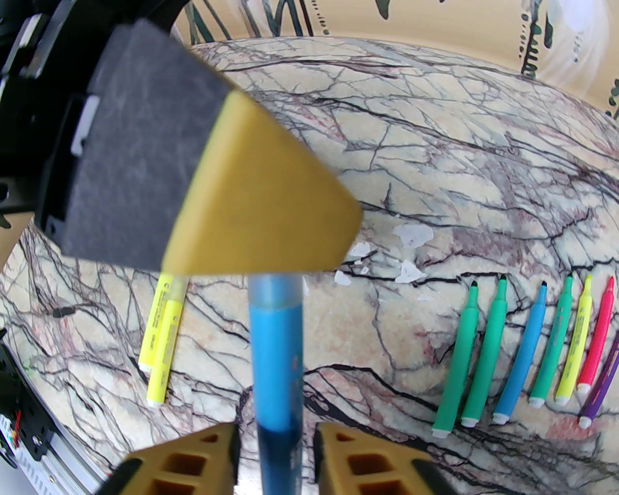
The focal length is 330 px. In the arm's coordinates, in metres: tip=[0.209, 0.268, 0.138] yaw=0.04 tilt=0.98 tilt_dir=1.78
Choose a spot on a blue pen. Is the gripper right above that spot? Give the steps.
Blue pen: at (278, 358)
Spot straight below the gripper: (285, 412)
Offset right in the picture ≈ 0.003 m
Offset up in the picture ≈ 0.015 m
Picture right, in the arm's axes = (cos(yaw), sin(yaw)) = (cos(0.04), sin(0.04)) = (0.999, 0.040)
Picture up, in the arm's axes = (-sin(yaw), cos(yaw)) = (-0.040, 0.999)
Move = offset right × picture right + offset up × picture up = 0.003 × (0.999, 0.040) + 0.015 × (-0.040, 0.999) = (0.002, 0.015) m
New position = tip + move = (0.209, 0.268) + (0.002, 0.015) = (0.211, 0.283) m
Distance to move = √(0.002² + 0.015²) = 0.015 m
Lined up (within 0.02 m)? 0.015 < 0.02, so yes
